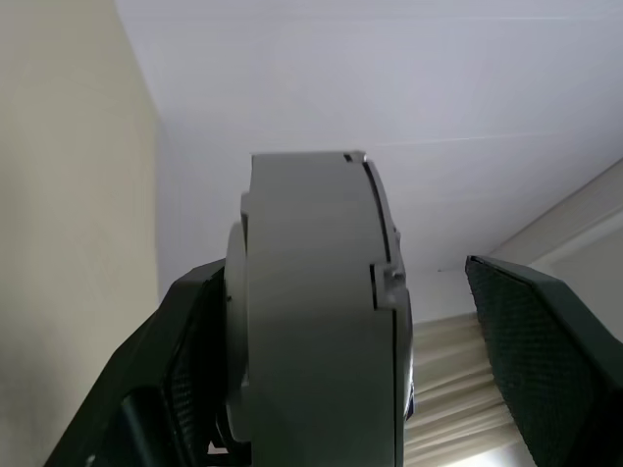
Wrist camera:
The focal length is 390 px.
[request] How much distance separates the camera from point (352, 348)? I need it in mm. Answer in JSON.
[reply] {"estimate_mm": 72}
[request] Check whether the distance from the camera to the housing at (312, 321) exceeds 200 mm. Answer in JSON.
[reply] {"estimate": false}
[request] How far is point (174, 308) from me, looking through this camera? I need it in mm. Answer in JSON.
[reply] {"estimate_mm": 72}
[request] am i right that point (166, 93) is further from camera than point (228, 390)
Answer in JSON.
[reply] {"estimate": true}
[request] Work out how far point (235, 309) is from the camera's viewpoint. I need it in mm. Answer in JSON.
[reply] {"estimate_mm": 78}
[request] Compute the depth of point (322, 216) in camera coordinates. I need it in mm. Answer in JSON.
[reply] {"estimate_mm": 83}
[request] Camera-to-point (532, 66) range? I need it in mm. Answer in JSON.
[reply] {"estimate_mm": 834}
